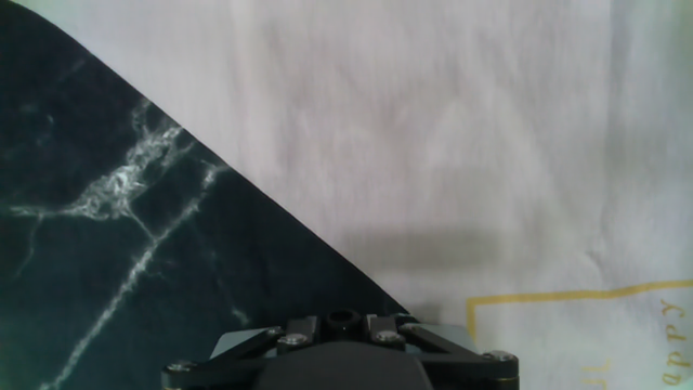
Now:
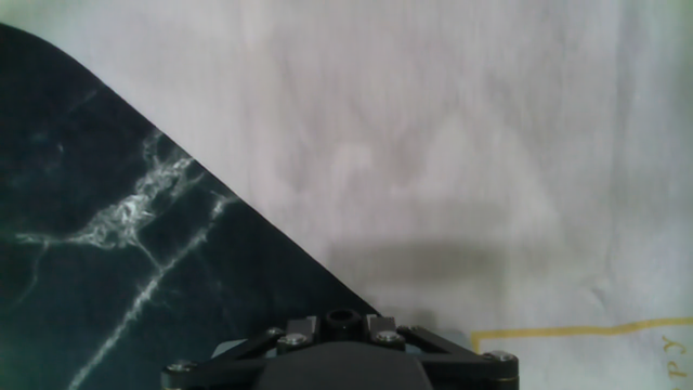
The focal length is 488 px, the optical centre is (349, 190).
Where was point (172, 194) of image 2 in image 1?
[163, 164]
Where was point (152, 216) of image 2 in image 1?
[143, 186]
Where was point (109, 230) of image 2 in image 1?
[102, 201]
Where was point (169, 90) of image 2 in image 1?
[156, 58]
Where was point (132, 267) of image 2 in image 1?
[126, 238]
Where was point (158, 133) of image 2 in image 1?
[146, 102]
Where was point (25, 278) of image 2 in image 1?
[21, 251]
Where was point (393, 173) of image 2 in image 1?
[385, 139]
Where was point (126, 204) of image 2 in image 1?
[117, 175]
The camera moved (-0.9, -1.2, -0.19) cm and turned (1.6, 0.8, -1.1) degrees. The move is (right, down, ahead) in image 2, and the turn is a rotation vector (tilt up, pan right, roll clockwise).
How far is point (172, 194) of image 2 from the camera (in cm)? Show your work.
In image 1: (163, 164)
Lens distortion: small
With the camera's turn undone = (163, 164) rotated by (-1.6, -0.8, 1.1) degrees = (156, 174)
Disparity in y = 174 - 194 = -20 px
Pixels from centre = 174 - 190 = -16 px
Depth = (focal length * move down - pixels from centre * move ahead) / disparity = (488 * (-1.2) - (-16) * (-0.19)) / (-20) = (-585.6 - 3.04) / (-20) = -588.64 / (-20) = 29.4 cm
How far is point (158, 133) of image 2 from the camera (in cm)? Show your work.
In image 1: (146, 102)
Lens distortion: small
With the camera's turn undone = (146, 102) rotated by (-1.6, -0.8, 1.1) degrees = (141, 112)
Disparity in y = 112 - 133 = -21 px
Pixels from centre = 112 - 190 = -78 px
Depth = (focal length * move down - pixels from centre * move ahead) / disparity = (488 * (-1.2) - (-78) * (-0.19)) / (-21) = (-585.6 - 14.82) / (-21) = -600.42 / (-21) = 28.6 cm
